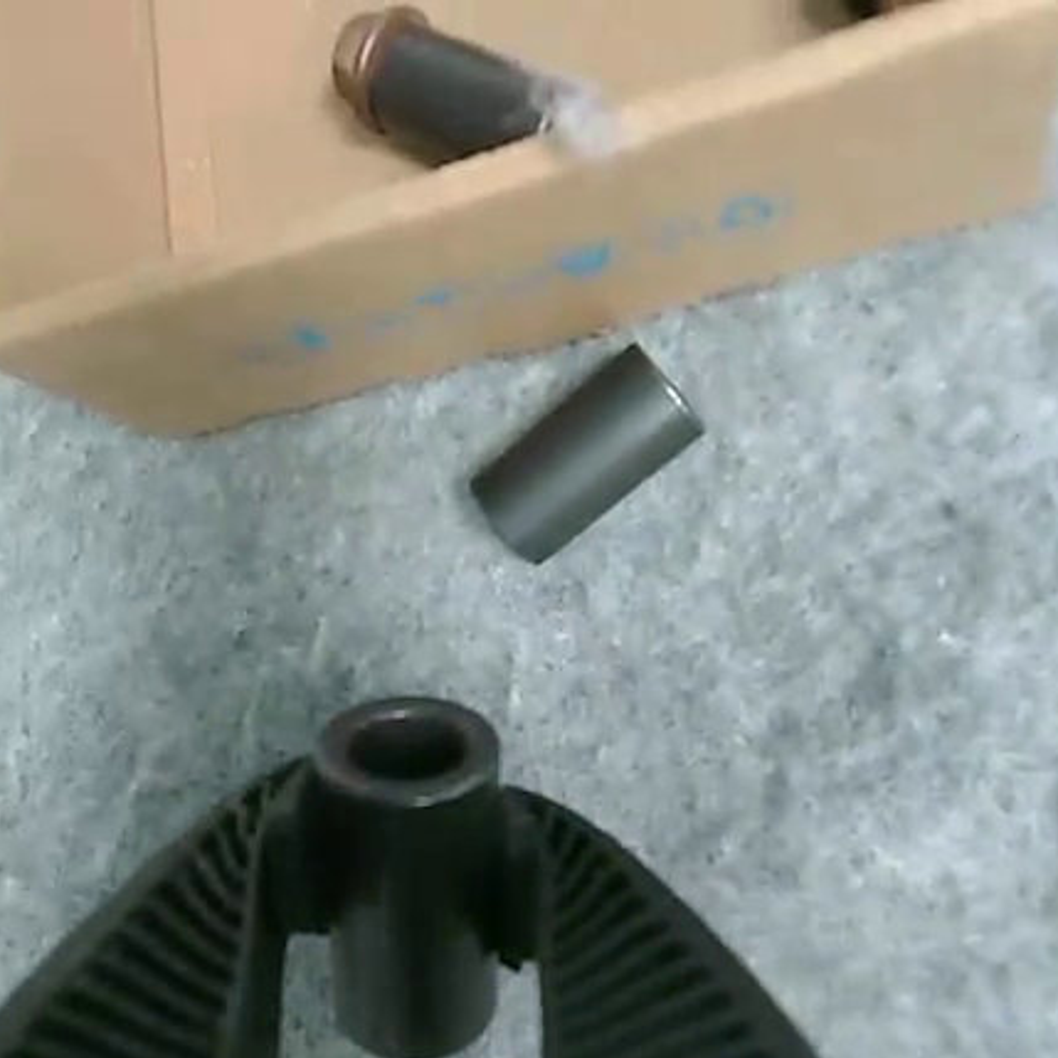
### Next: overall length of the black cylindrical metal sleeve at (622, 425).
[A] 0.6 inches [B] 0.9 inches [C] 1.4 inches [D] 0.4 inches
C

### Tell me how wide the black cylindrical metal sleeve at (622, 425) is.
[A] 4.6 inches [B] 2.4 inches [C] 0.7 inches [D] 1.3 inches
C

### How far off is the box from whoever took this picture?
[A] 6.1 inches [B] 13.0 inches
A

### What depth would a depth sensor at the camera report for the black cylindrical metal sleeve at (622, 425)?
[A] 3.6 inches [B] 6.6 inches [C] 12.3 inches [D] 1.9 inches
B

